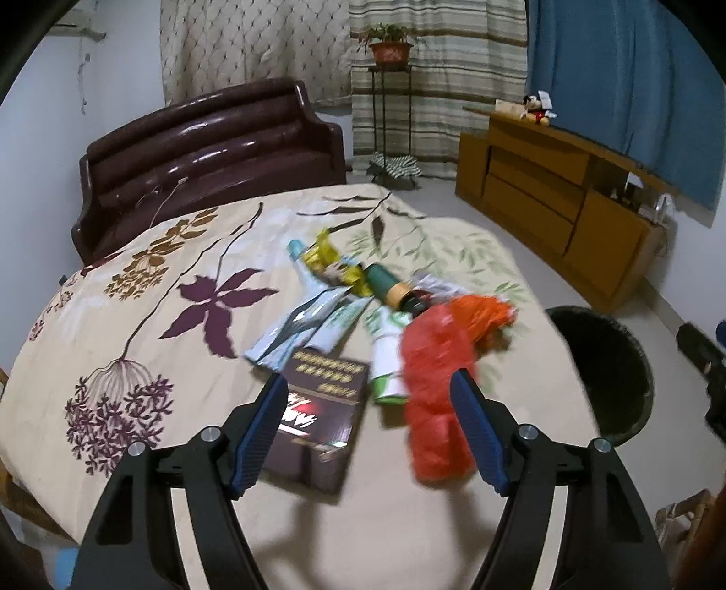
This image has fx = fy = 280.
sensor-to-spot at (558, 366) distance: 7 inches
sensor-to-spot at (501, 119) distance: 45 inches
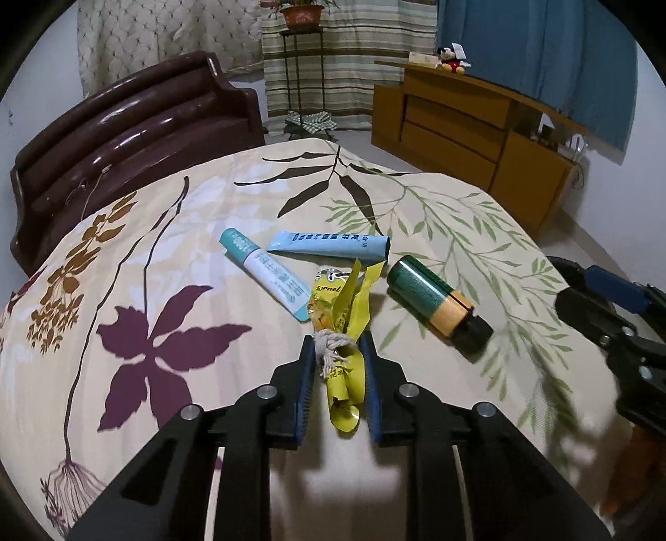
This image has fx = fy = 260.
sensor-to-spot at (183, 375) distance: 5 inches
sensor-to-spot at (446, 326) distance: 5 inches
